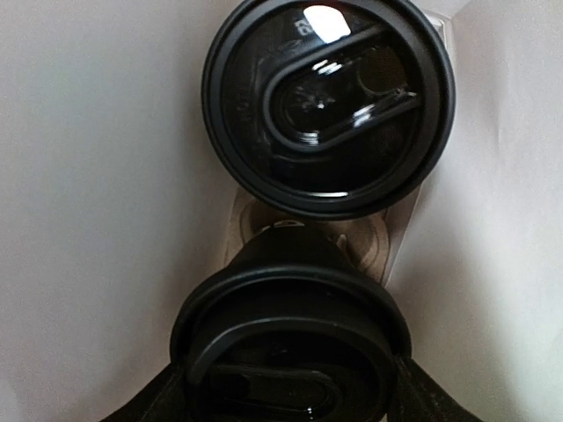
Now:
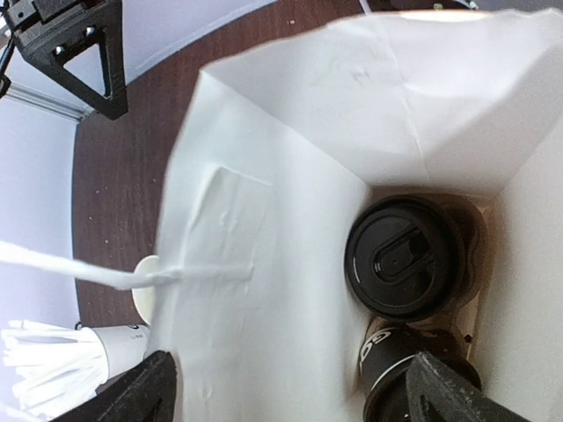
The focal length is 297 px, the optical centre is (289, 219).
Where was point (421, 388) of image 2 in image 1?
on the gripper
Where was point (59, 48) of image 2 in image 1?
out of view
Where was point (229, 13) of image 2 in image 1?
out of view
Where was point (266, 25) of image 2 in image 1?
out of view
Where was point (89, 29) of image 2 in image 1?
out of view
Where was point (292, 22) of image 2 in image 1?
out of view
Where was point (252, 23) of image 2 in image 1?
out of view
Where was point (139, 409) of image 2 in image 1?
on the gripper
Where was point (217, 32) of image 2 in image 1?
out of view
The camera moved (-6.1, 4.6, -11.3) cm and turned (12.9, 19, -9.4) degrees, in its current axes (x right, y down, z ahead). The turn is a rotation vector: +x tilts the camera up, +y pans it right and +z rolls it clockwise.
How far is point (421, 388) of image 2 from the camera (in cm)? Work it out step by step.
Same point in image 1: it moves with the camera, so can't triangulate
Depth ≈ 7.8 cm
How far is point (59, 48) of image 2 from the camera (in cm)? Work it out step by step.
Same point in image 1: out of view, so can't triangulate
Depth ≈ 11.3 cm
